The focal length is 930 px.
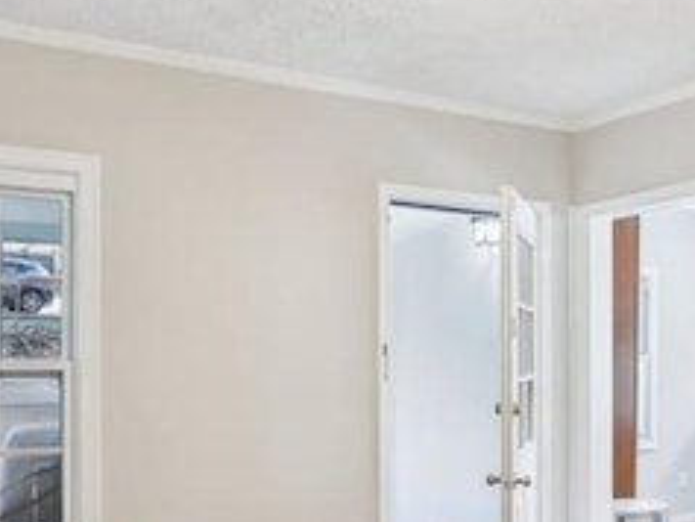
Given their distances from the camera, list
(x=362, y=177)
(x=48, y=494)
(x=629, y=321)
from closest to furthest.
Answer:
(x=48, y=494) < (x=362, y=177) < (x=629, y=321)

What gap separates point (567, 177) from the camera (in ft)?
14.8

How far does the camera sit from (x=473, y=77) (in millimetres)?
3840

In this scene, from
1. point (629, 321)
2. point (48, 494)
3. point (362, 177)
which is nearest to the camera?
point (48, 494)

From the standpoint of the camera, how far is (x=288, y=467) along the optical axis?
370 cm

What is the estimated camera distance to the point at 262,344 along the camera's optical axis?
12.1ft

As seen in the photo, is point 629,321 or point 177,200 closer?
point 177,200

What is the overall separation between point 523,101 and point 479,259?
4.96 feet

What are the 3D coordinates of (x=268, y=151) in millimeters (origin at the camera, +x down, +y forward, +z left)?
(-429, 3776, 308)

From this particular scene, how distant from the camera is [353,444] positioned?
3.84 m

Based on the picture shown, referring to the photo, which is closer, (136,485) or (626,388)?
(136,485)

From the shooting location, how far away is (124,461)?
11.1 ft

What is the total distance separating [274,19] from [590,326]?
6.86 feet

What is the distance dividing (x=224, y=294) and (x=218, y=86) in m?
0.80

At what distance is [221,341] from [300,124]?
0.94 m

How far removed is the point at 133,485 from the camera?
3396mm

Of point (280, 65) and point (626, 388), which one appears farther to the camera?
point (626, 388)

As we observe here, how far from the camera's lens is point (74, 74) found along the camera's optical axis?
3456 millimetres

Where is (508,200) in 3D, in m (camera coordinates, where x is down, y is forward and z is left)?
(-0.23, 3.73, -0.65)

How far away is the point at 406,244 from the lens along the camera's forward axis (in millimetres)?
6095

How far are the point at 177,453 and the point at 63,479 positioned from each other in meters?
0.41

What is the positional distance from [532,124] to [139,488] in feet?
7.93

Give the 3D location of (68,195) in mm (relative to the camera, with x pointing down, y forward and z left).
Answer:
(-227, 3411, 986)
